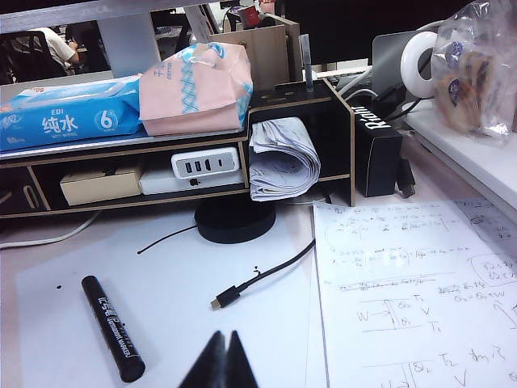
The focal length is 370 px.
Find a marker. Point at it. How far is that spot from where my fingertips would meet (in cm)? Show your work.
Where the fingertips would meet: at (228, 335), depth ≈ 9.6 cm
Marker: at (130, 364), depth ≈ 27.1 cm
Forward = object depth - fingertip depth = 27.1 - 9.6 = 17.5 cm
Right of the fingertips ≈ -8.8 cm
Down from the fingertips ≈ 8.8 cm
Total distance = √(forward² + right² + down²) = √(17.5² + (-8.8)² + 8.8²) = 21.5 cm
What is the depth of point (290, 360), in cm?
27.5
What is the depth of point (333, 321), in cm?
30.1
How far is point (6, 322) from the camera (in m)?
0.346
